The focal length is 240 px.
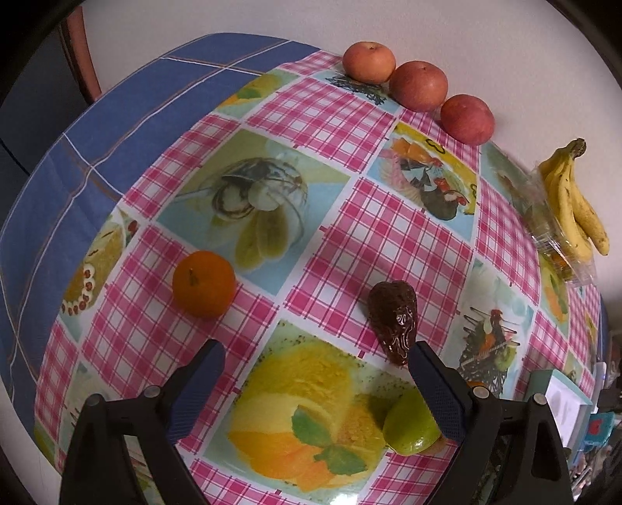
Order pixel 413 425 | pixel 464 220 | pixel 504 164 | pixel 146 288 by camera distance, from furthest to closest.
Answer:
1. pixel 504 164
2. pixel 464 220
3. pixel 146 288
4. pixel 413 425

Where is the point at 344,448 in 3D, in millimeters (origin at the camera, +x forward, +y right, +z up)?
(129, 20, -119)

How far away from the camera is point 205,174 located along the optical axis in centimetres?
16.8

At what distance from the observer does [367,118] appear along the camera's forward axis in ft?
0.694

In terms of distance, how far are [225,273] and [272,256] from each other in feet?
0.135

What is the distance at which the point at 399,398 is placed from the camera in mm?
145

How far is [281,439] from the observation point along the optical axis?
0.126 metres

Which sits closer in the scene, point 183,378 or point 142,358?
point 183,378

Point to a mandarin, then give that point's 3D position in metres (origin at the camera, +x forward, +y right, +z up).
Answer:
(204,285), at (0.117, -0.058, -0.006)

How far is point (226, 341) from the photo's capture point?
13.9 centimetres

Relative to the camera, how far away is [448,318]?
0.166m

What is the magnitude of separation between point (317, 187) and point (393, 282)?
9.4 centimetres

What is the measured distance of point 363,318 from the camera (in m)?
0.157

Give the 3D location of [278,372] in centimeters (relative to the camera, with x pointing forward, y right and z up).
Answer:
(13.9, -2.2, -6.2)

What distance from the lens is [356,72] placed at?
226 mm

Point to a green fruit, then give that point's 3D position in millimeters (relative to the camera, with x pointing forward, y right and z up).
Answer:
(409, 425), at (111, 55, -89)

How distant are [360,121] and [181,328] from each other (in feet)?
0.804

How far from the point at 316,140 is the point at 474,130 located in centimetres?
20.5

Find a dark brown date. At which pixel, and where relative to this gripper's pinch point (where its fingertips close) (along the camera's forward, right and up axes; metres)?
(395, 320), offset (0.001, 0.047, 0.008)

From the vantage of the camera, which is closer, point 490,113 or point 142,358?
point 142,358
